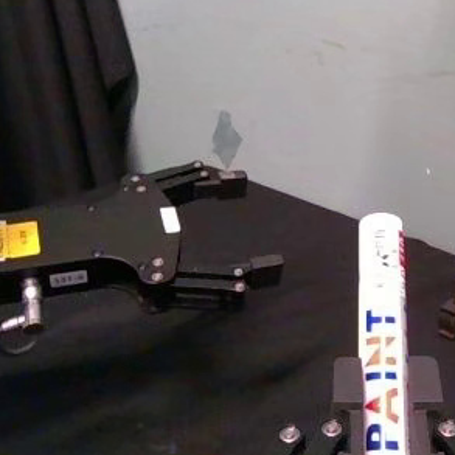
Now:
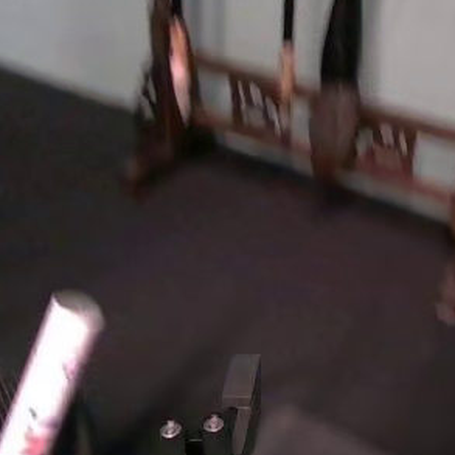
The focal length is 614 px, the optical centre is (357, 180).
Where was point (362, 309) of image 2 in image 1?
out of view
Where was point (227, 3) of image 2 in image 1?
out of view
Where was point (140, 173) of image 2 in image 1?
out of view
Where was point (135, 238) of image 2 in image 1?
out of view
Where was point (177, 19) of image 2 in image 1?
out of view
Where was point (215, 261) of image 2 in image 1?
out of view
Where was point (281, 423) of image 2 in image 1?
out of view
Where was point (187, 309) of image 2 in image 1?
out of view
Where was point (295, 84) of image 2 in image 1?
out of view
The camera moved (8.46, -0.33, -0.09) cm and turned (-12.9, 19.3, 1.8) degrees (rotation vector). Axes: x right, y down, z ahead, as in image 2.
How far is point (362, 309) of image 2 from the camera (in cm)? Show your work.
In image 1: out of view, so can't triangulate
Estimated depth ≈ 38.8 cm
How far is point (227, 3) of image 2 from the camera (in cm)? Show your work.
In image 1: out of view, so can't triangulate
Estimated depth ≈ 47.7 cm
